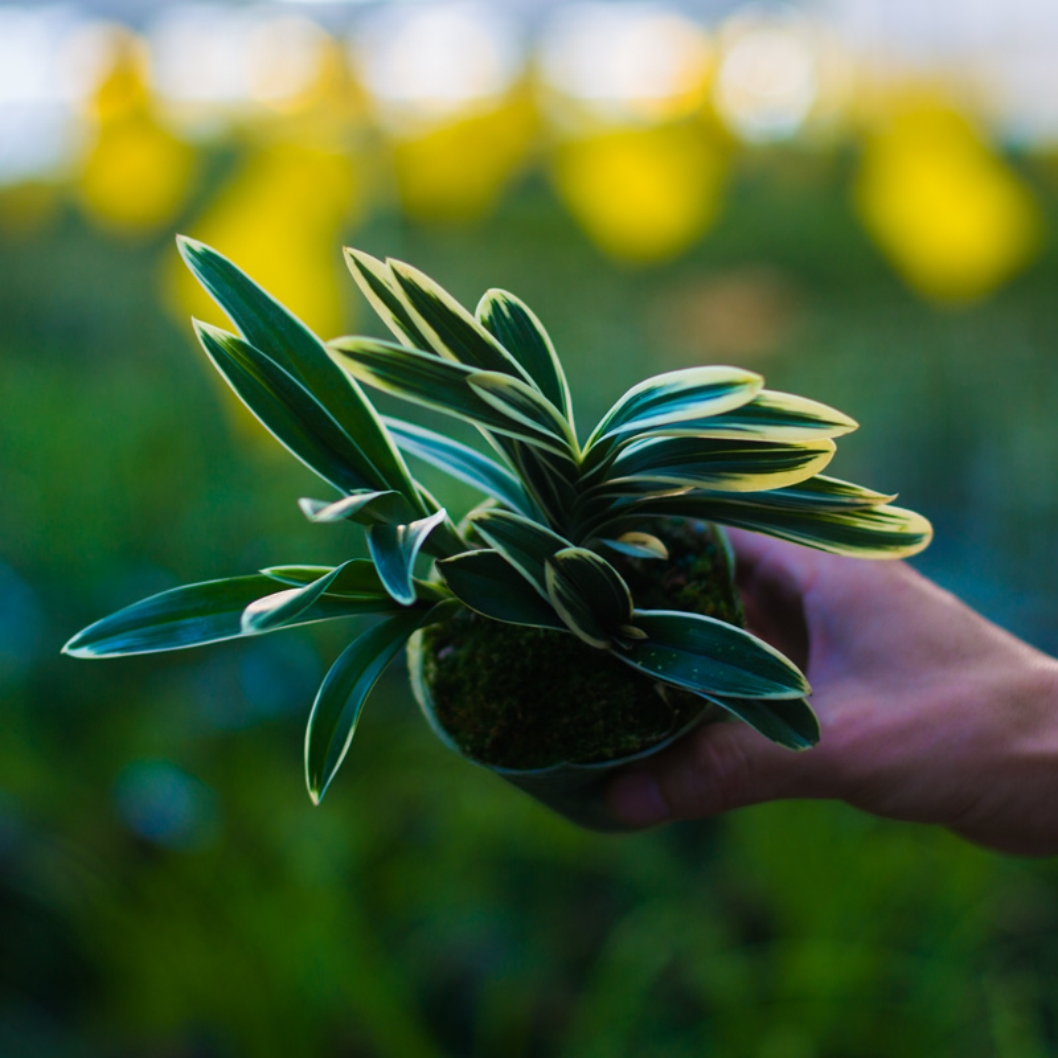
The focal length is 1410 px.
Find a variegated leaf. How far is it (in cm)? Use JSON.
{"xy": [197, 616], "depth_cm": 33.1}
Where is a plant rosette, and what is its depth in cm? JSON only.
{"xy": [546, 537], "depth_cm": 33.4}
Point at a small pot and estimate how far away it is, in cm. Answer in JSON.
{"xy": [574, 776], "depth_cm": 38.3}
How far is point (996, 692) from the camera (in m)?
0.390
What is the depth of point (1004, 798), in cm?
39.5
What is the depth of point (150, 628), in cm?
32.7
